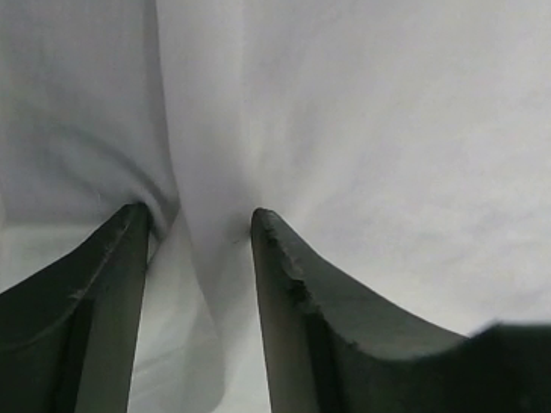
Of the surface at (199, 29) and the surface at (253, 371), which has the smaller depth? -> The surface at (199, 29)
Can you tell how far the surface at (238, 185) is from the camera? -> ~15.6 centimeters
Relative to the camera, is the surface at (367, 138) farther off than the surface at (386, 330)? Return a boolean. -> True
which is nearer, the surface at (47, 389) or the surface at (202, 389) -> The surface at (47, 389)
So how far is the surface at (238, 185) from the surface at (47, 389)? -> ~9.6 centimeters
